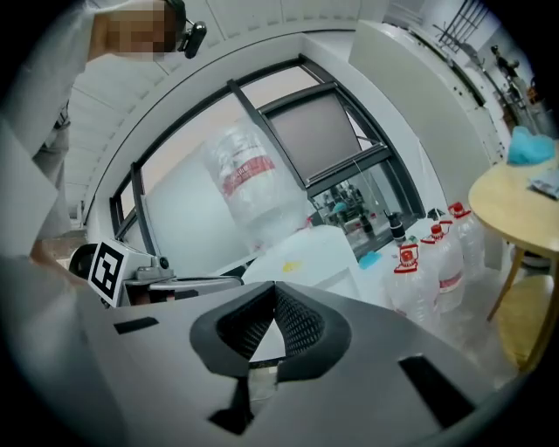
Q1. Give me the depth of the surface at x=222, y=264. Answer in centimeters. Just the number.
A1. 112.3

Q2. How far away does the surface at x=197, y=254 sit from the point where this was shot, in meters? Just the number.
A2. 1.155

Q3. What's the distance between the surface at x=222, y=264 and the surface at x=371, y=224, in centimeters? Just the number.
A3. 146.9

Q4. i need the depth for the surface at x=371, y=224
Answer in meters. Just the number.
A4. 1.113

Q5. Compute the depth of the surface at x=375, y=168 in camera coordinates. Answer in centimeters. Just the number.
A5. 109.2

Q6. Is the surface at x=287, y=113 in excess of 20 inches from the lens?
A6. Yes.

